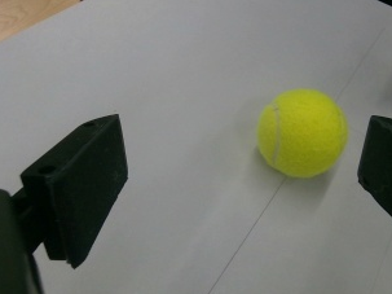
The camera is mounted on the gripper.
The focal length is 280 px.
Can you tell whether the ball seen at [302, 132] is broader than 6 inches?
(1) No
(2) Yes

1

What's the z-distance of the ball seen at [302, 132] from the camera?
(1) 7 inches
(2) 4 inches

1

